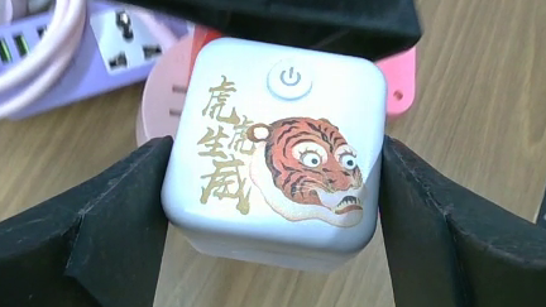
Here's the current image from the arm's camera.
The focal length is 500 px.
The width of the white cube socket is two inches.
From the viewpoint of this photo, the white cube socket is five inches away.
